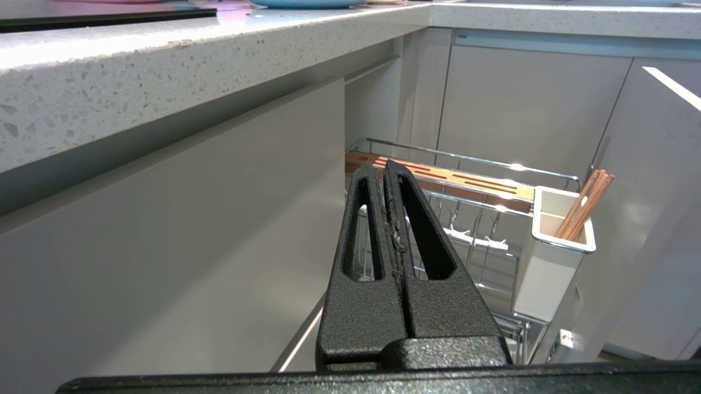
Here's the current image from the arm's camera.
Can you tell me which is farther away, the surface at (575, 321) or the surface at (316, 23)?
The surface at (575, 321) lies farther out.

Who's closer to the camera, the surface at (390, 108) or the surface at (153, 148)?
Pretty sure it's the surface at (153, 148).

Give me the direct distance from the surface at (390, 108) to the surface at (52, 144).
I'd say 64.4 cm.

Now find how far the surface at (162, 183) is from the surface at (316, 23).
Around 19.2 cm, point to point.

